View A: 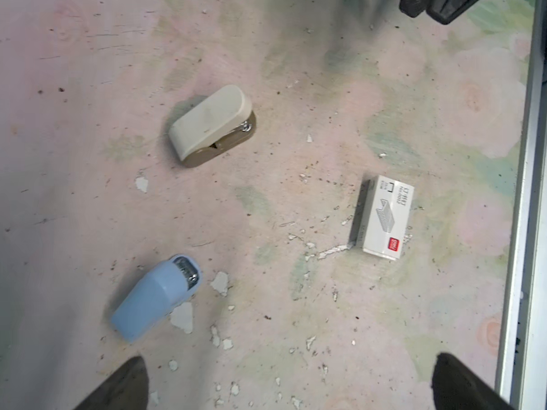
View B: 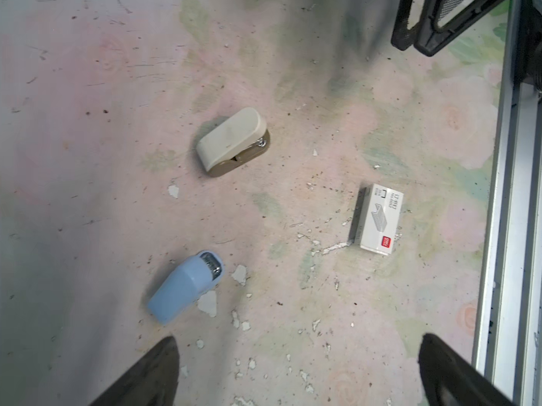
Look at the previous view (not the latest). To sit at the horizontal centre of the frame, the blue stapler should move right.
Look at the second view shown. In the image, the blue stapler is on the left.
